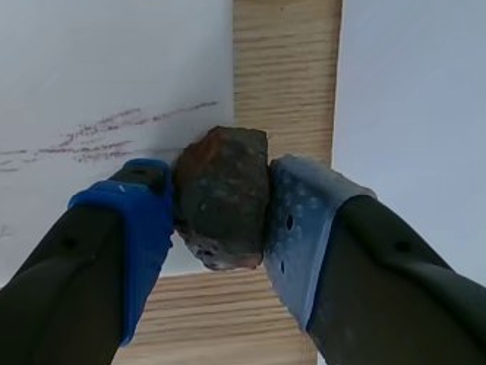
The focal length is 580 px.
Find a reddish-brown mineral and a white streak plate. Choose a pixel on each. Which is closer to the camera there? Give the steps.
Reddish-brown mineral: at (224, 183), depth ≈ 12.3 cm
White streak plate: at (60, 10), depth ≈ 9.7 cm
Depths: 9.7 < 12.3
Closer to the camera: white streak plate
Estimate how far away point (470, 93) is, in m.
0.123
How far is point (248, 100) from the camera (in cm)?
12.1
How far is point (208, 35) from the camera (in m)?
0.102
